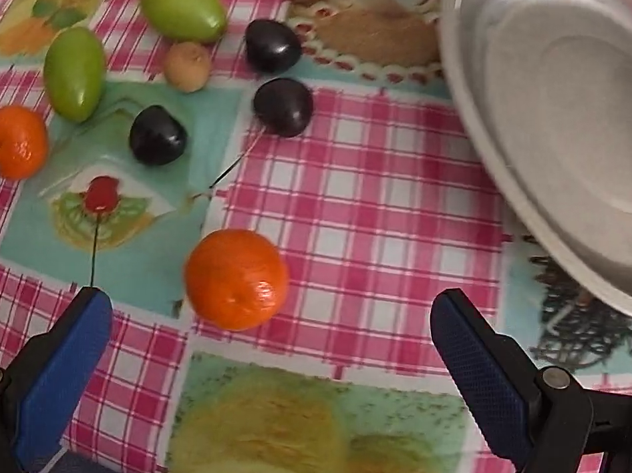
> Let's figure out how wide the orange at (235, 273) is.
0.036 m
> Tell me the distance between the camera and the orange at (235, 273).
0.132 m
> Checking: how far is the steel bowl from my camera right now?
0.165 m
